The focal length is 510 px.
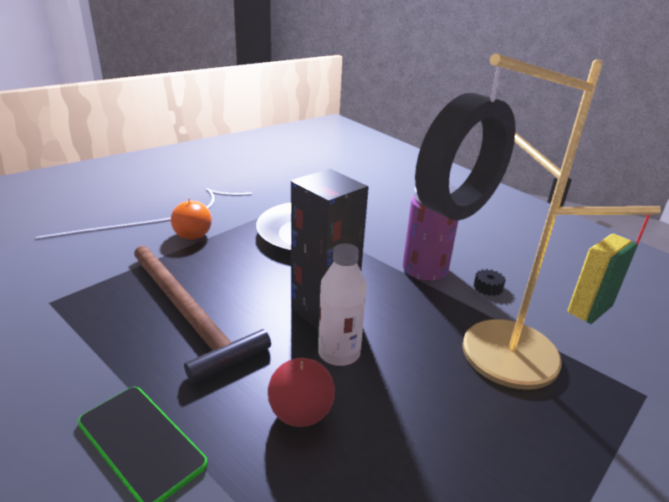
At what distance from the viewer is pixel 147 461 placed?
1.716 ft

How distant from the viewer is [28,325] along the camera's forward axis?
0.703 m

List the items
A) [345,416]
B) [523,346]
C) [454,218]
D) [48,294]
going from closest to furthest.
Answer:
[454,218] → [345,416] → [523,346] → [48,294]

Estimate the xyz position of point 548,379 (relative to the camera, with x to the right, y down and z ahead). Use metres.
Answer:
(0.268, 0.161, 0.643)

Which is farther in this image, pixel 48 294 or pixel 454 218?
pixel 48 294

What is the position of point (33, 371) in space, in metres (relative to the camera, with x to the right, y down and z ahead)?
(-0.372, 0.149, 0.631)

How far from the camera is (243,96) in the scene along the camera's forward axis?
138.7cm

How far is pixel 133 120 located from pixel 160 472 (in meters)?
0.950

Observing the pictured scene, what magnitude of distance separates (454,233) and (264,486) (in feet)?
1.536

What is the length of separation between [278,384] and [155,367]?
191mm

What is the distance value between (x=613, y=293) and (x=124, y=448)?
566mm

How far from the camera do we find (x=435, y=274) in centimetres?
82.5

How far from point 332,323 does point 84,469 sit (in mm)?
306

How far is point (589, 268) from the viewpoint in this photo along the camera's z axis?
563 mm

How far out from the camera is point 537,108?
2.637 metres

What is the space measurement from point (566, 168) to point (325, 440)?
394 mm

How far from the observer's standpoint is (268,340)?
0.670 metres

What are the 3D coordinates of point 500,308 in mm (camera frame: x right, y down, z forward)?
(255, 88, 785)

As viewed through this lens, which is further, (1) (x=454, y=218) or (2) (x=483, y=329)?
(2) (x=483, y=329)

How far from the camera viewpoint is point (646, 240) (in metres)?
2.452

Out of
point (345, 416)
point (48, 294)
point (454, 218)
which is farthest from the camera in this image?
point (48, 294)

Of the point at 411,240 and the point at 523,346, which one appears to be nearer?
the point at 523,346

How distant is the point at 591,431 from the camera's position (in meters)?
0.592
